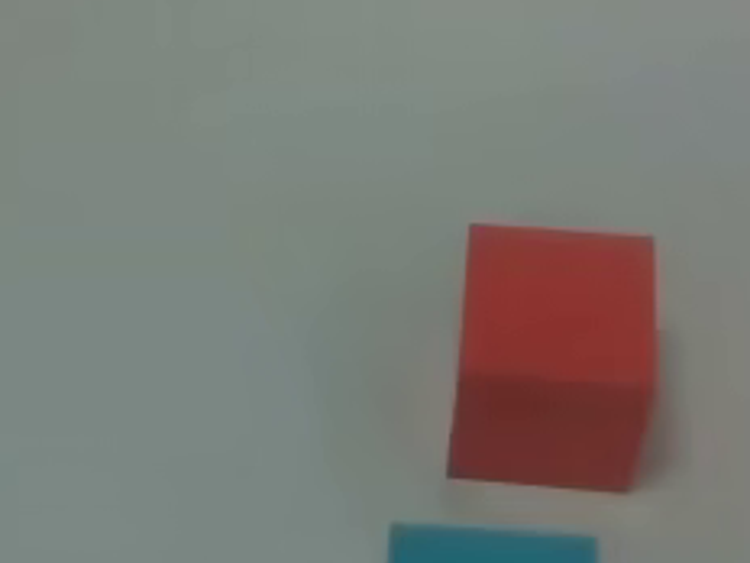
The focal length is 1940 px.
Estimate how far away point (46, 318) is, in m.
0.447
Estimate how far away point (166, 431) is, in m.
0.425
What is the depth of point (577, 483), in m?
0.410
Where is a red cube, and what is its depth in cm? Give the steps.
Pixel: (554, 351)
Edges: (548, 483), (570, 232)
Apparent size = √((570 - 548)² + (483 - 232)²) = 252 px
Physical size ≈ 5.3 cm
Depth = focal length × physical size / apparent size = 1940 × 5.3 / 252 = 40.8 cm
